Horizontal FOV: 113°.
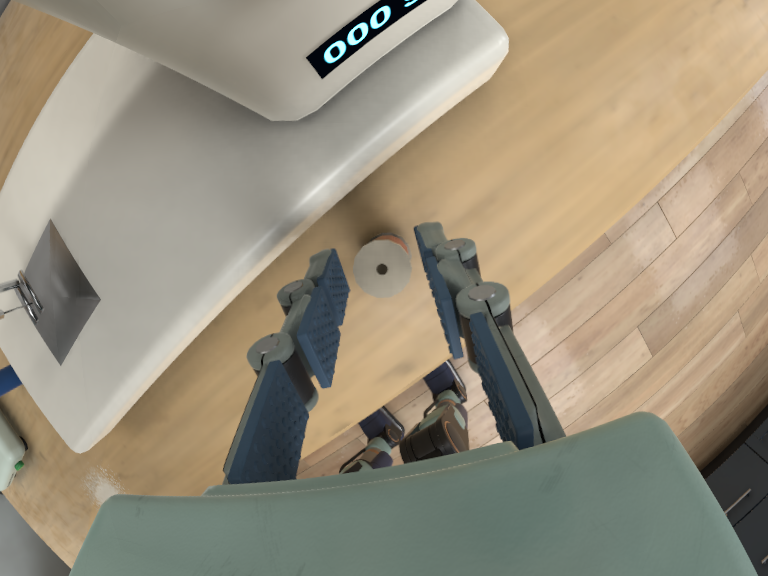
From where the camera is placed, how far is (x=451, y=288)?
126 mm

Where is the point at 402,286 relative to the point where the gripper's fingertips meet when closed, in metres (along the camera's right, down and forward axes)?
(0.011, 0.004, 0.027)

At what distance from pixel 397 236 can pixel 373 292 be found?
2.10 inches

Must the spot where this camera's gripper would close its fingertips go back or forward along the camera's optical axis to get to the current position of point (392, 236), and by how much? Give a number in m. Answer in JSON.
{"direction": "forward", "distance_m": 0.063}

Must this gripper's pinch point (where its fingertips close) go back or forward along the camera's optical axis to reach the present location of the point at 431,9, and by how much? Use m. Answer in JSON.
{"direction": "back", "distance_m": 0.040}

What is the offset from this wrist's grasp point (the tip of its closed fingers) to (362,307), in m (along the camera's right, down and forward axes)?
(-0.013, 0.017, 0.083)

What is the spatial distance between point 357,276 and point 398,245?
1.03 inches

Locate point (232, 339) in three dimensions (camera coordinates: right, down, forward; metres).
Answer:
(-0.109, 0.037, 0.265)

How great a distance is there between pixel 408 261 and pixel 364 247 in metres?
0.02

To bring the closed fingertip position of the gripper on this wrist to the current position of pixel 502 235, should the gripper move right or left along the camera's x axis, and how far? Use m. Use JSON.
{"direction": "right", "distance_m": 0.076}

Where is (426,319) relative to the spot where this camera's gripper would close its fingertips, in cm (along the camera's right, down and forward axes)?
(2.9, 2.5, 8.2)

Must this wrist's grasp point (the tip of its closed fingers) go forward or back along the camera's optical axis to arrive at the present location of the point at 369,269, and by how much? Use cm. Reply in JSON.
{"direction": "forward", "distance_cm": 2.6}

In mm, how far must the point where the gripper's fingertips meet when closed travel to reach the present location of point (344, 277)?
27

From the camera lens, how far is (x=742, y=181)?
2.964 ft

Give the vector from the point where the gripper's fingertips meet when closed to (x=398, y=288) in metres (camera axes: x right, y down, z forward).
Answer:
(0.009, 0.005, 0.027)

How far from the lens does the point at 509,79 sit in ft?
0.70

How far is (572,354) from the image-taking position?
3.532 feet

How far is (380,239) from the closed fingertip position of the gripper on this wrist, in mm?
48

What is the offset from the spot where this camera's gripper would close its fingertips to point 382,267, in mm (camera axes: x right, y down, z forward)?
(1, -7, 47)

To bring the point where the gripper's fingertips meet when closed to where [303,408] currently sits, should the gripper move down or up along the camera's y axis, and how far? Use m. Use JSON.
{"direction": "down", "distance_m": 0.042}
